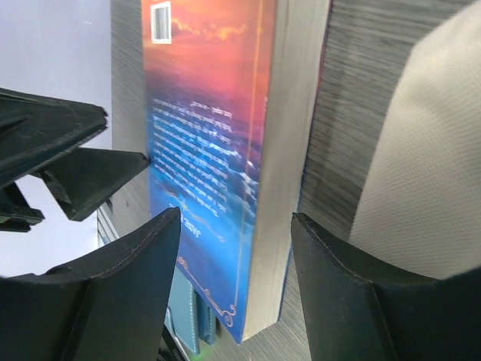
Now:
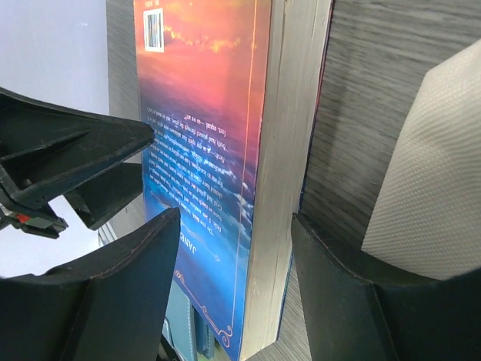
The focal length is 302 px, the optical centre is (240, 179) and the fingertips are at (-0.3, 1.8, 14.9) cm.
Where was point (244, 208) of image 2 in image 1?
[249, 185]
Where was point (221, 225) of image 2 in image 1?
[226, 205]
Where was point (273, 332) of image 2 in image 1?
[275, 311]
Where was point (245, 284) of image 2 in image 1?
[249, 261]
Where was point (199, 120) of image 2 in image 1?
[205, 105]
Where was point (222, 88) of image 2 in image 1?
[228, 73]
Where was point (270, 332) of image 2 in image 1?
[272, 312]
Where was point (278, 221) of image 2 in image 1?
[281, 200]
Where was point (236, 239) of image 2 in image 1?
[241, 218]
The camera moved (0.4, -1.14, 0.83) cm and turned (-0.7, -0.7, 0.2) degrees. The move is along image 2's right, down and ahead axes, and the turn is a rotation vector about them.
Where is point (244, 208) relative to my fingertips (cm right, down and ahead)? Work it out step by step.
Match in image 1: (249, 185)
Lens distortion: small
Corrected for the turn = (249, 185) rotated by (0.7, 0.7, -0.2) degrees = (253, 181)
Parallax in y = 181 - 208 = -27 px
Pixels from centre = 181 - 179 = 2 px
Depth = (focal length * move down - pixels from centre * move ahead) / parallax = (302 * (-1.14) - 2 * 0.83) / (-27) = (-344.28 - 1.66) / (-27) = -345.94 / (-27) = 12.8 cm
Right of the camera = (x - centre x) * depth / focal length = (244 - 240) * 12.8 / 302 = 0.2 cm
Down from the camera = (y - centre y) * depth / focal length = (208 - 179) * 12.8 / 302 = 1.2 cm
Offset = (right, down, depth) - fingertips = (0.2, 1.2, 12.8) - (-0.3, 1.8, 14.9) = (0.5, -0.6, -2.1) cm
Between the fingers? no
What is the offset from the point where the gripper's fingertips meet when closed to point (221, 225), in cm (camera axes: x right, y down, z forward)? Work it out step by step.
Match in image 1: (226, 205)
Lens distortion: small
Corrected for the turn = (226, 205) rotated by (0.7, 0.7, -0.2) degrees = (230, 201)
Parallax in y = 201 - 225 = -24 px
Pixels from centre = 201 - 179 = 22 px
Depth = (focal length * move down - pixels from centre * move ahead) / parallax = (302 * (-1.14) - 22 * 0.83) / (-24) = (-344.28 - 18.26) / (-24) = -362.54 / (-24) = 15.1 cm
Right of the camera = (x - centre x) * depth / focal length = (221 - 240) * 15.1 / 302 = -0.9 cm
Down from the camera = (y - centre y) * depth / focal length = (225 - 179) * 15.1 / 302 = 2.3 cm
Offset = (right, down, depth) - fingertips = (-0.9, 2.3, 15.1) - (-0.3, 1.8, 14.9) = (-0.6, 0.5, 0.2) cm
Between the fingers? yes
